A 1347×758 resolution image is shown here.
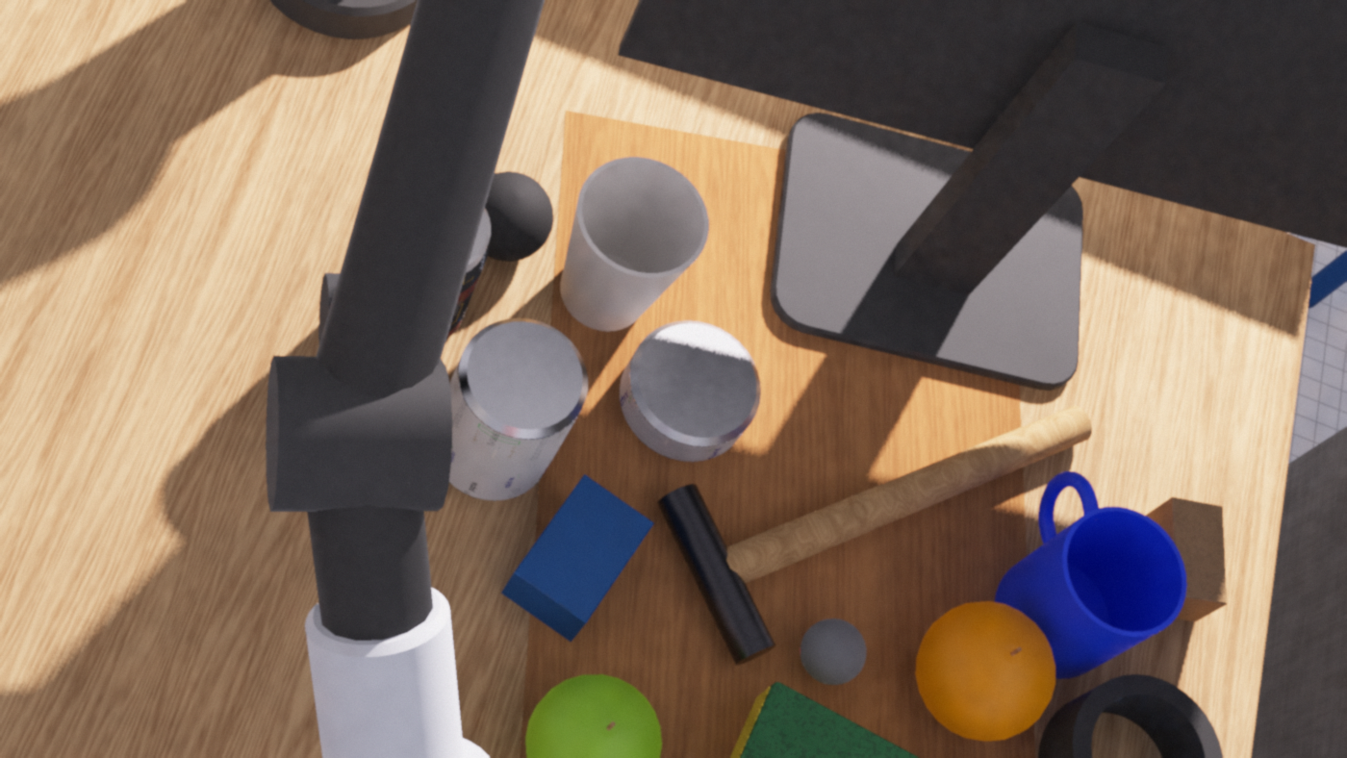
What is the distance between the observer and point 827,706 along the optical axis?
1.156 meters

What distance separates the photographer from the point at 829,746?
3.638 ft

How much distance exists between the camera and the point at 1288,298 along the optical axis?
4.521ft

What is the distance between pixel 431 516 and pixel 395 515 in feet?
1.633

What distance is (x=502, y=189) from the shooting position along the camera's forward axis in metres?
1.175

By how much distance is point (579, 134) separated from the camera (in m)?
1.271

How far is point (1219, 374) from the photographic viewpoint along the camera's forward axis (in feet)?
4.378

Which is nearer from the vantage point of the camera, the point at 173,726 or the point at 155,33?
the point at 173,726

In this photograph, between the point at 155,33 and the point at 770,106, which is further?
the point at 770,106

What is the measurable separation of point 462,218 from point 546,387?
0.444m

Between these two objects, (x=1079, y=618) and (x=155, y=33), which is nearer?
(x=1079, y=618)

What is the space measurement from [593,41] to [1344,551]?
753mm

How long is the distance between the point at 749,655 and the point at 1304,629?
653mm

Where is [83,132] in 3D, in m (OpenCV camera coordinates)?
(-0.364, -0.152, 1.175)

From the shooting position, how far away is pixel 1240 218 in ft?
3.989

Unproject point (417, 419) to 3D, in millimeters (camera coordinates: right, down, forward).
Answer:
(-84, 13, 627)

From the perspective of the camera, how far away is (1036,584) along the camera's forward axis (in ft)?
3.798
